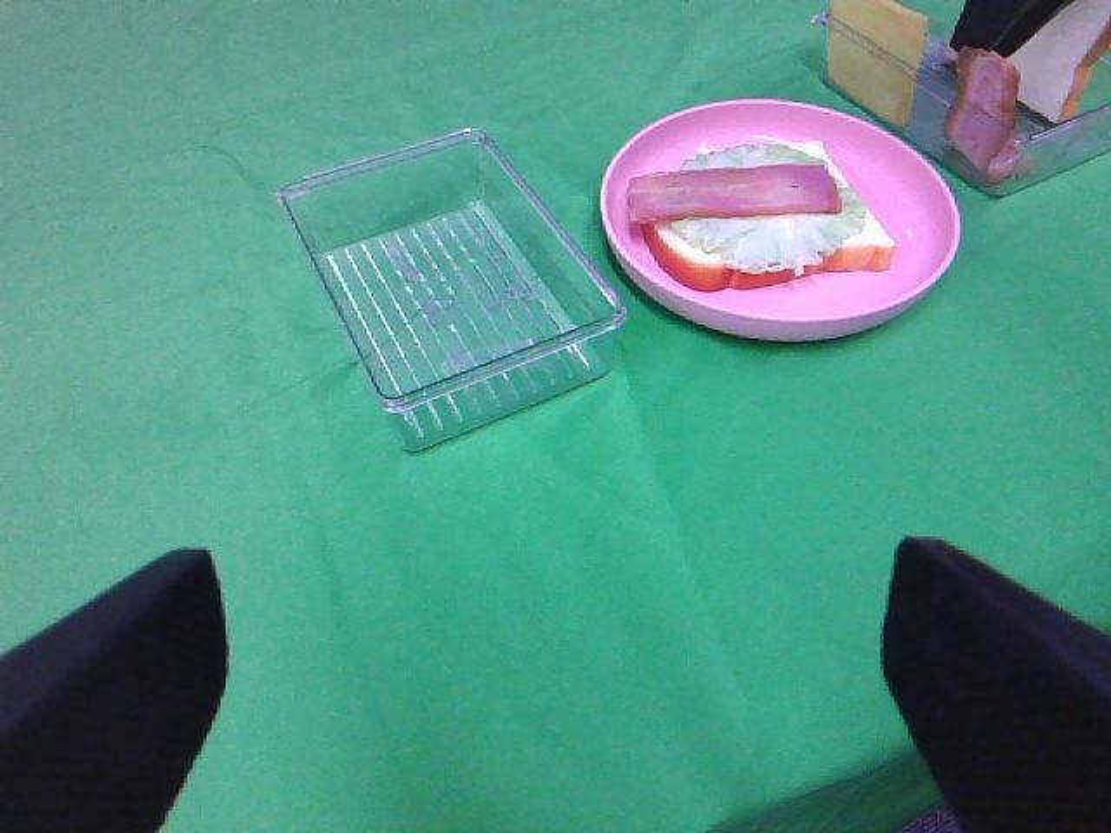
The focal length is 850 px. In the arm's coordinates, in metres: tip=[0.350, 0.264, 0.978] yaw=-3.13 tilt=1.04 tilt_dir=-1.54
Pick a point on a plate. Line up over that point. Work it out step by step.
Plate: at (830, 304)
Going straight down, the gripper lands: below the picture
Error right in the picture ≈ 0.160 m
Error up in the picture ≈ 0.292 m
Picture right, in the arm's axes = (cos(yaw), sin(yaw)) = (cos(-3.13), sin(-3.13)) = (-1.000, -0.012)
Picture up, in the arm's axes = (-sin(yaw), cos(yaw)) = (0.012, -1.000)
Move = error right · picture right + error up · picture up = 0.160 · (-1.000, -0.012) + 0.292 · (0.012, -1.000) = (-0.156, -0.294) m
New position = tip + move = (0.350, 0.264) + (-0.156, -0.294) = (0.194, -0.030) m
Distance to move = √((-0.156)² + (-0.294)²) = 0.333 m
Lined up to begin with (within 0.02 m)? 0.333 ≥ 0.02, so no
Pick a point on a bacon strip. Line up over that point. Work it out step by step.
Bacon strip: at (769, 190)
Going straight down, the gripper lands: below the picture
Error right in the picture ≈ 0.131 m
Error up in the picture ≈ 0.362 m
Picture right, in the arm's axes = (cos(yaw), sin(yaw)) = (cos(-3.13), sin(-3.13)) = (-1.000, -0.012)
Picture up, in the arm's axes = (-sin(yaw), cos(yaw)) = (0.012, -1.000)
Move = error right · picture right + error up · picture up = 0.131 · (-1.000, -0.012) + 0.362 · (0.012, -1.000) = (-0.127, -0.364) m
New position = tip + move = (0.350, 0.264) + (-0.127, -0.364) = (0.223, -0.100) m
Distance to move = √((-0.127)² + (-0.364)²) = 0.386 m
Lined up to begin with (within 0.02 m)? 0.386 ≥ 0.02, so no
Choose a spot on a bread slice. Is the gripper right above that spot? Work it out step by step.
Bread slice: at (700, 269)
Going straight down, the gripper lands: below the picture
Error right in the picture ≈ 0.086 m
Error up in the picture ≈ 0.309 m
Picture right, in the arm's axes = (cos(yaw), sin(yaw)) = (cos(-3.13), sin(-3.13)) = (-1.000, -0.012)
Picture up, in the arm's axes = (-sin(yaw), cos(yaw)) = (0.012, -1.000)
Move = error right · picture right + error up · picture up = 0.086 · (-1.000, -0.012) + 0.309 · (0.012, -1.000) = (-0.082, -0.310) m
New position = tip + move = (0.350, 0.264) + (-0.082, -0.310) = (0.268, -0.046) m
Distance to move = √((-0.082)² + (-0.310)²) = 0.321 m
Lined up (within 0.02 m)? 0.321 ≥ 0.02, so no
